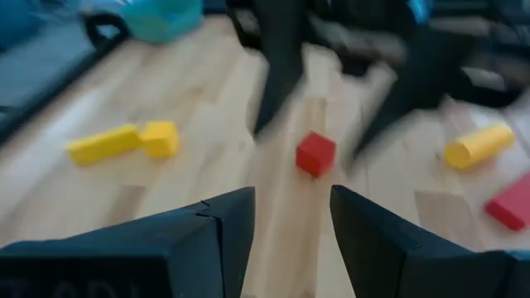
Viewed from the camera, which direction does the yellow block located at (479, 145) move if it trades places with the red cube located at (315, 149): left or right?
Answer: Left.
Which side of the red cube located at (315, 149) needs a block so the yellow bar located at (91, 149) can't slide sideways into it, right or left, from the camera's view?
Answer: Left.
If something is placed just left of the yellow bar located at (91, 149) in the picture, is it on the side of the yellow bar located at (91, 149) that faces the yellow block located at (479, 145)?
Answer: No.
